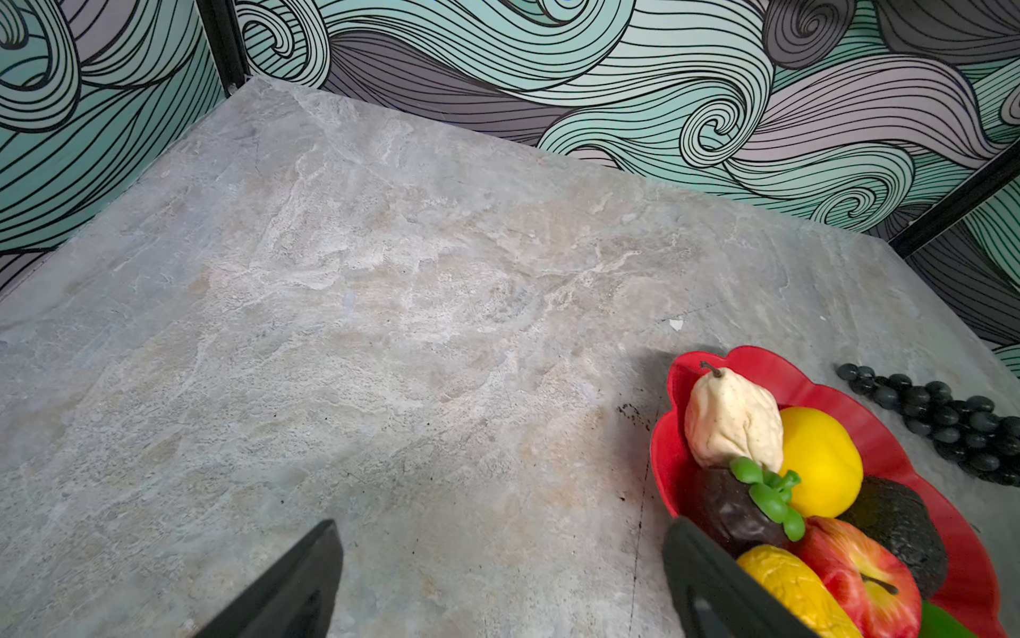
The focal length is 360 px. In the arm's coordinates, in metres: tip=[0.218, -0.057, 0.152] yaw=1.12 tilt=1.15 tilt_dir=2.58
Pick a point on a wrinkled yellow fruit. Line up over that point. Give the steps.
Wrinkled yellow fruit: at (788, 579)
Spot straight below the gripper: (439, 591)
Offset right in the picture ≈ 0.176 m
Offset up in the picture ≈ 0.001 m
Picture right, in the arm's axes = (cos(yaw), sin(yaw)) = (cos(1.12), sin(1.12)) = (0.436, 0.900)
Picture up, in the arm's axes = (-sin(yaw), cos(yaw)) = (-0.900, 0.436)
Move = offset right × picture right + offset up × picture up = 0.176 × (0.436, 0.900) + 0.001 × (-0.900, 0.436) = (0.076, 0.159) m
Goal = tip + move = (0.218, -0.057) + (0.076, 0.159) = (0.294, 0.102) m
Length of the move = √(0.076² + 0.159²) = 0.176 m
Lined up already (within 0.02 m)? 0.176 ≥ 0.02, so no
